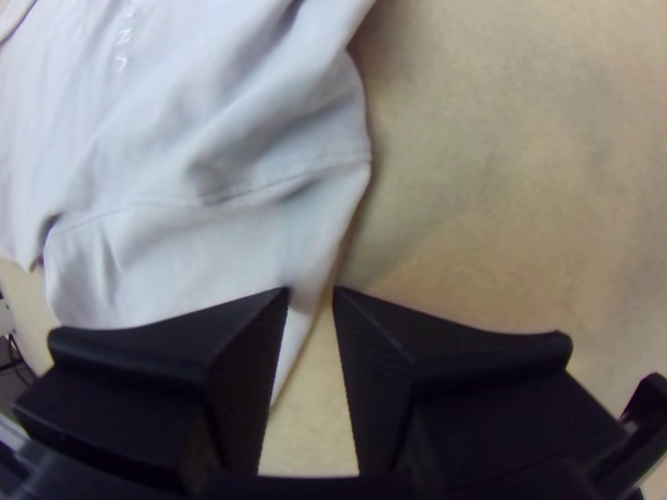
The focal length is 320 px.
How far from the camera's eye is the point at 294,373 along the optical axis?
5.13 inches

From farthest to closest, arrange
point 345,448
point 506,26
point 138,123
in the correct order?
point 345,448 > point 138,123 > point 506,26

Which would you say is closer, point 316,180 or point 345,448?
point 316,180

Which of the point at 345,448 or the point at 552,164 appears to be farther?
the point at 345,448

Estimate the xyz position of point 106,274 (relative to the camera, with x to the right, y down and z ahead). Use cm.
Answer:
(-11.9, 1.7, 13.7)

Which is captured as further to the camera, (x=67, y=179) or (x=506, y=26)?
(x=67, y=179)

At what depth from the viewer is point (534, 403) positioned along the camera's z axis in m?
0.04

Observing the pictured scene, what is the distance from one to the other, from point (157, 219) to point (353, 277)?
8.1cm

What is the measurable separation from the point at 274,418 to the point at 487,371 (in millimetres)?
129

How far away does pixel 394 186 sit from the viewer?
10.3 centimetres

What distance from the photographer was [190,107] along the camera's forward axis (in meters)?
0.10

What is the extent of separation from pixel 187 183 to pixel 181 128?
0.02 m

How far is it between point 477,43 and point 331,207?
0.08 m

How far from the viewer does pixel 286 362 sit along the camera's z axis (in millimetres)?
128

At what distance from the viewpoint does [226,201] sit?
108mm

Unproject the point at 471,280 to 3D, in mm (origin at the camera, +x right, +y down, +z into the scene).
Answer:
(47, 11, 102)

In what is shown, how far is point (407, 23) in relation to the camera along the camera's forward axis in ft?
0.29

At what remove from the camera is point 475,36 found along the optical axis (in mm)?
82

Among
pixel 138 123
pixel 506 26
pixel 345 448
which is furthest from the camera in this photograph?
pixel 345 448

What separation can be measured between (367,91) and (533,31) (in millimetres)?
67

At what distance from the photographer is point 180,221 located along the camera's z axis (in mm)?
114

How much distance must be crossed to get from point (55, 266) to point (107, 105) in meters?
0.10

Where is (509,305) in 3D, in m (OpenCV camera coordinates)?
(0.062, 0.021, 0.099)
